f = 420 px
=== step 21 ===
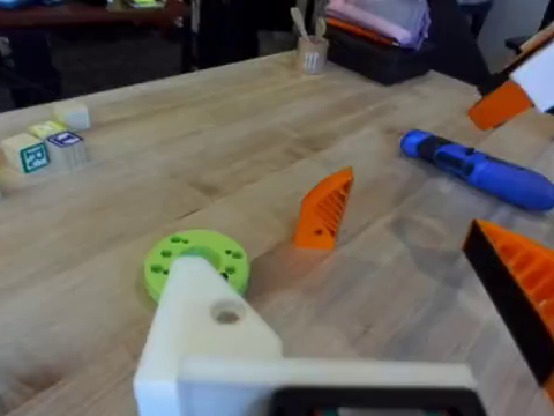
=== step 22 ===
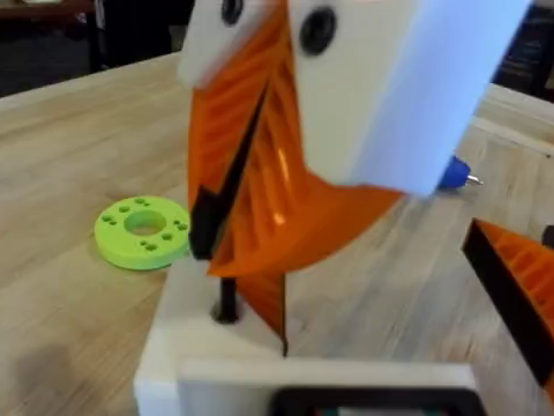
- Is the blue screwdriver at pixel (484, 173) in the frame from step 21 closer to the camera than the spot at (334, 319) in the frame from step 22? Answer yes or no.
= no
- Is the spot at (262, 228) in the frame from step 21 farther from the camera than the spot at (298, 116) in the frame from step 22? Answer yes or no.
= yes
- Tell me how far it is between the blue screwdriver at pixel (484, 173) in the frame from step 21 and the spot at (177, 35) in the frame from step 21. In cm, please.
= 334.7
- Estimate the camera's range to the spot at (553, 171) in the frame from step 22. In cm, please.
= 64.9
